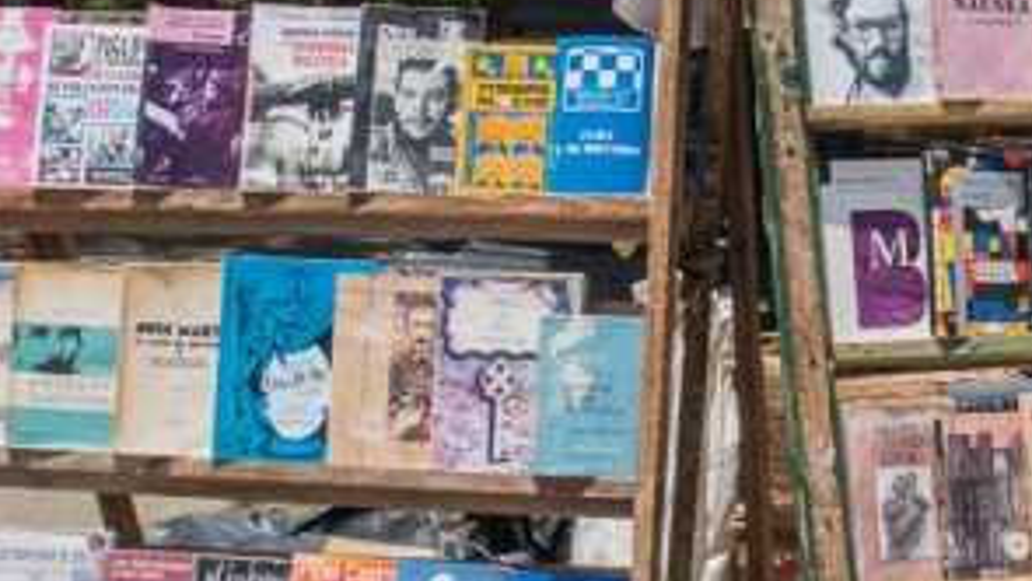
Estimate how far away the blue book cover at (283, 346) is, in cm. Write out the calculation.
Endpoints: (292, 257), (292, 462)
Actual size ≈ 31.8 cm
Size in the image = 462 - 257 = 205 px
Focal length ≈ 2020 px
Distance = focal length * actual size / size in the image = 2020 * 31.8 / 205 = 313.3 cm
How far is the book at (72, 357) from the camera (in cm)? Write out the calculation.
Endpoints: (71, 262), (58, 451)
Actual size ≈ 30.1 cm
Size in the image = sqrt((71 - 58)^2 + (451 - 262)^2) = 189 px
Distance = focal length * actual size / size in the image = 2020 * 30.1 / 189 = 321.7 cm
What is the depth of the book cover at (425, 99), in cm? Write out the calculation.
Endpoints: (422, 8), (413, 193)
Actual size ≈ 28.5 cm
Size in the image = sqrt((422 - 413)^2 + (193 - 8)^2) = 185 px
Distance = focal length * actual size / size in the image = 2020 * 28.5 / 185 = 311.2 cm
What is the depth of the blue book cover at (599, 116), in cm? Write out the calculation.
Endpoints: (604, 36), (595, 197)
Actual size ≈ 24.3 cm
Size in the image = sqrt((604 - 595)^2 + (197 - 36)^2) = 161 px
Distance = focal length * actual size / size in the image = 2020 * 24.3 / 161 = 304.9 cm
